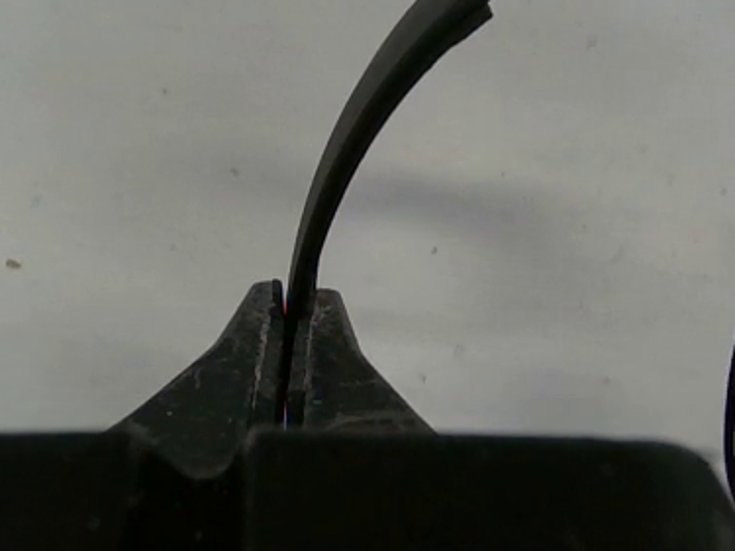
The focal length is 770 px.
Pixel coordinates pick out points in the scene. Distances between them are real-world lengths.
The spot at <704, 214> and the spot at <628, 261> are 4.0 cm apart.
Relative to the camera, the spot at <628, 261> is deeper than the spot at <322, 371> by 23.9 cm.
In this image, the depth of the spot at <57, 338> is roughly 32.9 cm.
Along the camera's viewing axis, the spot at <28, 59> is 32.5 cm out.
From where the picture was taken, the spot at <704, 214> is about 34.0 cm away.
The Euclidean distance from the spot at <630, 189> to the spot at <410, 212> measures 9.6 cm.
